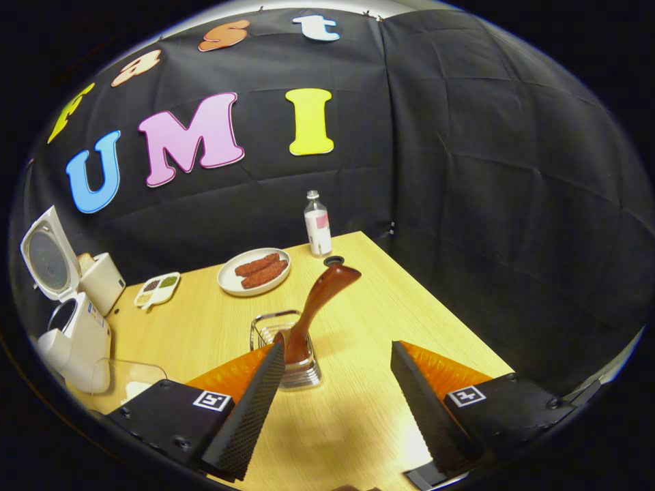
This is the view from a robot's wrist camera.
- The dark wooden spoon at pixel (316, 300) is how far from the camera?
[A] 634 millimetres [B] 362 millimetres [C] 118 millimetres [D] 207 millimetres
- D
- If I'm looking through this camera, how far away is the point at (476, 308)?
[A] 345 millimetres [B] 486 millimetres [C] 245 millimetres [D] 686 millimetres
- D
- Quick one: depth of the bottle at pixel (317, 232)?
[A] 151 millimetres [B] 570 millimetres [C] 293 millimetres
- B
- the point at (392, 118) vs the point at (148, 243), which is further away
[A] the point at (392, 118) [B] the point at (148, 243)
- A
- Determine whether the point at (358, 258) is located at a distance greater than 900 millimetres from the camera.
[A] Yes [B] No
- B
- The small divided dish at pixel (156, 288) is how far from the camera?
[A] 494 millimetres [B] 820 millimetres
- A
